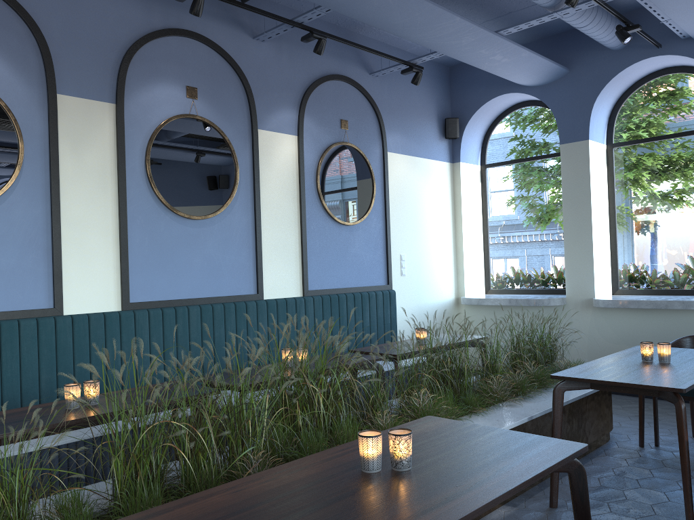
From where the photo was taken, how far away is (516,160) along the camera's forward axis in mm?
7495

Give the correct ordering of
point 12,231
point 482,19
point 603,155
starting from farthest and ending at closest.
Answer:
1. point 603,155
2. point 482,19
3. point 12,231

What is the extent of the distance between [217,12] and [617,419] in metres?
4.94

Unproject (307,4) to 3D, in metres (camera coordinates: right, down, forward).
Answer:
(-0.37, -2.41, 5.65)

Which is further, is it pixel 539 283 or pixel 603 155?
pixel 539 283

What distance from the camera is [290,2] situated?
18.4 ft

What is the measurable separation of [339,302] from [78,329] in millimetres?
2547

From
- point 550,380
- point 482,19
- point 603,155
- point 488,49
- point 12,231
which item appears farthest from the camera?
point 603,155

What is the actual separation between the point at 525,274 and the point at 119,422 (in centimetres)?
519

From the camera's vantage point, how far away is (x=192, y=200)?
16.0 ft

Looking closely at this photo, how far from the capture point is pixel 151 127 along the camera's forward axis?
4646 mm

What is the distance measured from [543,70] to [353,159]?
2.21m

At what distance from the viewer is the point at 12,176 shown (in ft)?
12.8

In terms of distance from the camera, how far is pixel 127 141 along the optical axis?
14.8 ft

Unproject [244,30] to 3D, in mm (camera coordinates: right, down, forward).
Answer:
(-908, -2029, 5316)

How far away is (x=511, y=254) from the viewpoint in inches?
299

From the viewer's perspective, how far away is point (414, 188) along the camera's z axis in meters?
7.00

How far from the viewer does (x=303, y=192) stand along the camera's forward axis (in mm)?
5723

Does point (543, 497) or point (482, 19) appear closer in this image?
point (543, 497)

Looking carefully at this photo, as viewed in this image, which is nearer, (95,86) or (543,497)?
(543,497)

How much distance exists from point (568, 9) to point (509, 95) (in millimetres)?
2165

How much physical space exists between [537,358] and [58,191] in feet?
12.3

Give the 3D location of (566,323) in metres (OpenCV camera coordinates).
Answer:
(2.41, 0.69, 6.58)
